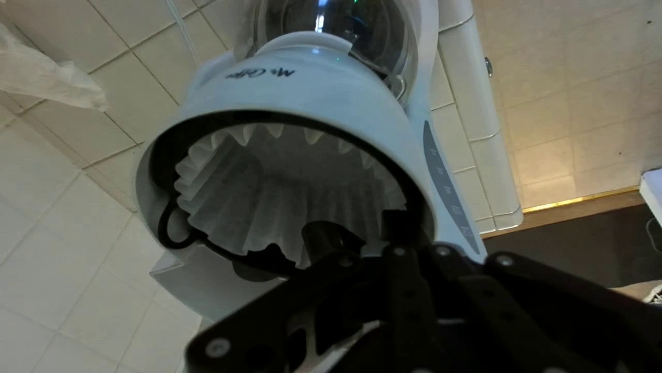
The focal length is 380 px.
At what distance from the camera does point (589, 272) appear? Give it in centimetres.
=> about 209.8 centimetres
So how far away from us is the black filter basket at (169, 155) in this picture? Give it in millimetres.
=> about 173 millimetres
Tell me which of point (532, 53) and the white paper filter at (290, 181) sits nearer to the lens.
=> the white paper filter at (290, 181)
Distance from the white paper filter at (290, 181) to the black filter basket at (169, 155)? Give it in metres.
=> about 0.097 metres
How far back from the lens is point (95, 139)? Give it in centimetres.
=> about 57.1 centimetres
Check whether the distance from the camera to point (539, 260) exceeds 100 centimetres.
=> yes
